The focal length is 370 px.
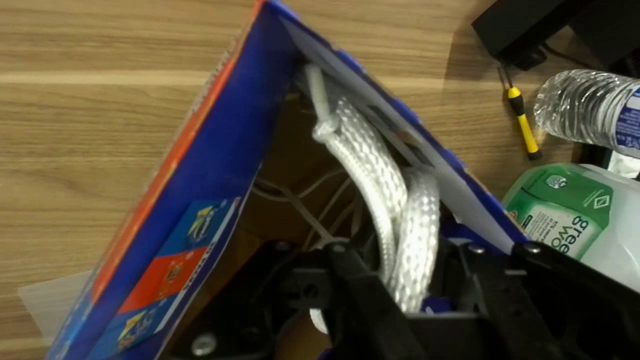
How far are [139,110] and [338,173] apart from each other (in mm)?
197

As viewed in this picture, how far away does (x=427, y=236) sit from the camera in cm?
13.9

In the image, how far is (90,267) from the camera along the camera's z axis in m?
0.38

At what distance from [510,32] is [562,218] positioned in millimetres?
176

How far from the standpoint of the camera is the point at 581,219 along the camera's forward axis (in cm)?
32.7

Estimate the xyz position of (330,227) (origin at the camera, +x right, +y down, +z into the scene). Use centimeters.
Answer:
(1.0, 5.0, 40.1)

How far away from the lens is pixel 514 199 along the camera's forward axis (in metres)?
0.40

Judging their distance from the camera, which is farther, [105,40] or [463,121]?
[463,121]

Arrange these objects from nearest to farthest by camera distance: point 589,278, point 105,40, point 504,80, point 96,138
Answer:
point 589,278 → point 105,40 → point 96,138 → point 504,80

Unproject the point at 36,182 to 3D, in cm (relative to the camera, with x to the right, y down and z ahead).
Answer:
(-26.4, 0.0, 34.1)

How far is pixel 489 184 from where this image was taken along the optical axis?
41.3 centimetres

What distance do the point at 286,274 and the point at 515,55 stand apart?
320 millimetres

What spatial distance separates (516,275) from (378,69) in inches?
10.73

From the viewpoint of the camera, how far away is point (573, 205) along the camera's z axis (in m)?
0.34

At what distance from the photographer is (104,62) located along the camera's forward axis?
1.026ft

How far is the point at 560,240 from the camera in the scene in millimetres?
337

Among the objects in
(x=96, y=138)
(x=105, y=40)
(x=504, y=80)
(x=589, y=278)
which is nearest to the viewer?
(x=589, y=278)

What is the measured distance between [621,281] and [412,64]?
258 mm

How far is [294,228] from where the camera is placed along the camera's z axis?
15.60 inches

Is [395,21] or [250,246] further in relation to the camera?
[250,246]

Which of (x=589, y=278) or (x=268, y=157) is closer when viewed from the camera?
(x=589, y=278)

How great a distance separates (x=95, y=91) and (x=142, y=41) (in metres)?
0.06

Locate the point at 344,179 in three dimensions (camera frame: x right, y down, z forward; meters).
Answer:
(0.025, -0.002, 0.383)
